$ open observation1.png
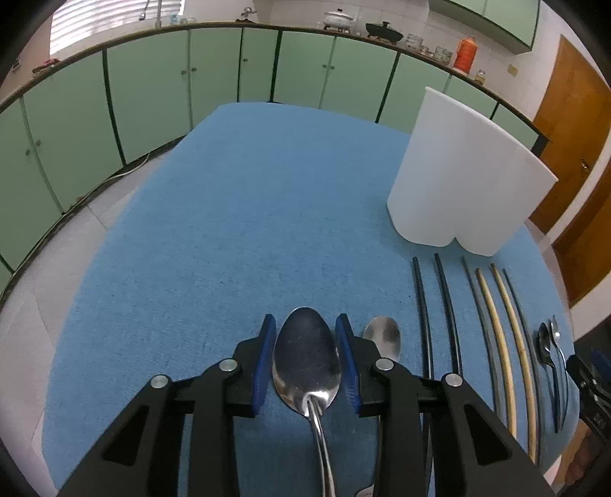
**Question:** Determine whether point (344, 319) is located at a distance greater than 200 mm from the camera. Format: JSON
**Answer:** {"result": false}

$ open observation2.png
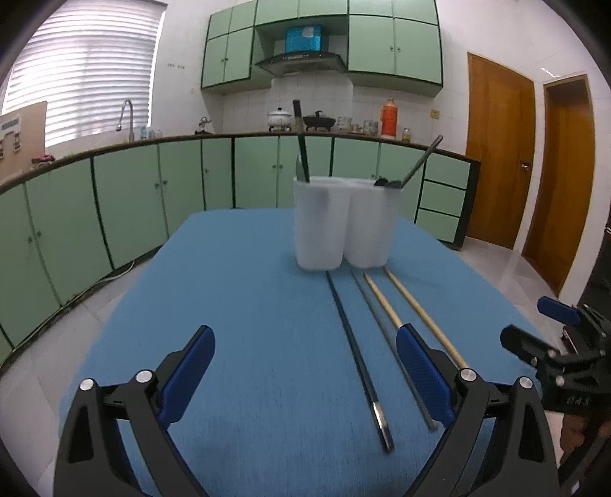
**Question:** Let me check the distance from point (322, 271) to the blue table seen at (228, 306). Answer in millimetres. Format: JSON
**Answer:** {"result_mm": 139}

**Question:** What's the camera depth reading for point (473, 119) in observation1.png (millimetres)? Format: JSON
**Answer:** {"result_mm": 95}

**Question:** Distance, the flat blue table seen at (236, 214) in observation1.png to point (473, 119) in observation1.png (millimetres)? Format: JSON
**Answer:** {"result_mm": 181}

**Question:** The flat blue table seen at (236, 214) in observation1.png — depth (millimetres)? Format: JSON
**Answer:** {"result_mm": 174}

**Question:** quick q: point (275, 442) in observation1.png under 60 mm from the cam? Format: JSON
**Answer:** {"result": false}

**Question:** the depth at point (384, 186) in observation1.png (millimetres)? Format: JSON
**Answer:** {"result_mm": 233}

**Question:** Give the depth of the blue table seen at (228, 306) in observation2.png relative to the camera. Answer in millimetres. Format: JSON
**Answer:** {"result_mm": 250}

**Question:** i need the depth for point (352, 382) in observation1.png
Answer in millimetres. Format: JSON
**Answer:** {"result_mm": 78}

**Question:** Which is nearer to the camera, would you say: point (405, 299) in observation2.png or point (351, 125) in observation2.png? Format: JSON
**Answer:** {"result": "point (405, 299) in observation2.png"}

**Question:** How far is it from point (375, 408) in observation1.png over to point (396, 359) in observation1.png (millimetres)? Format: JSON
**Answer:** {"result_mm": 57}

